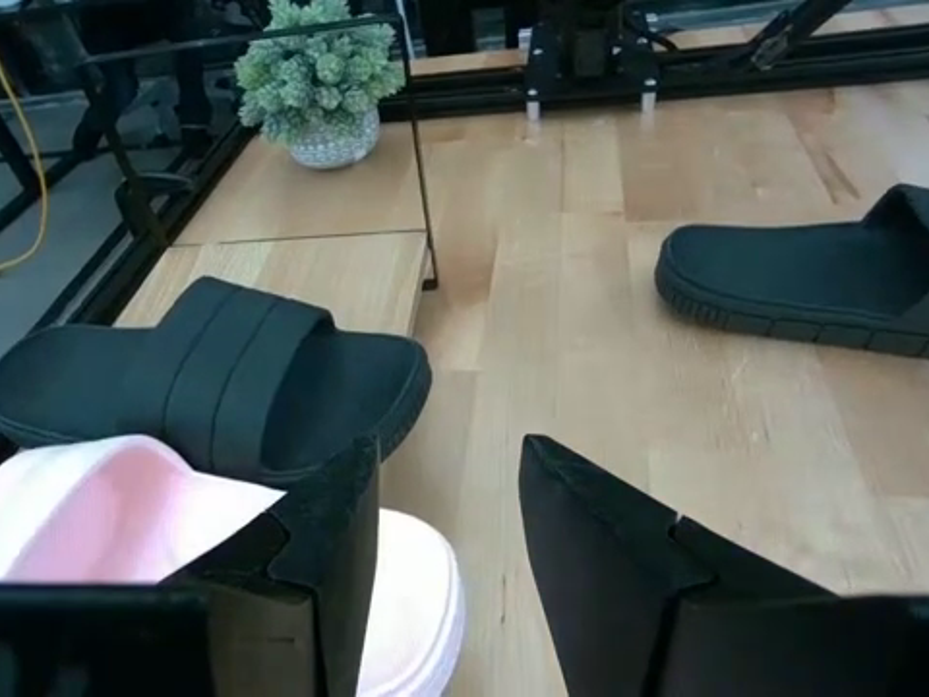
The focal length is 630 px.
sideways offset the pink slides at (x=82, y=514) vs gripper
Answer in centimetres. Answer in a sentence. I need to move sideways to line up with the pink slides at (x=82, y=514), and the move is 12.9 cm left.
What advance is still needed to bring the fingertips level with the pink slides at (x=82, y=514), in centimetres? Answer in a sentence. The gripper's remaining advance to be level with the pink slides at (x=82, y=514) is 10.3 cm.
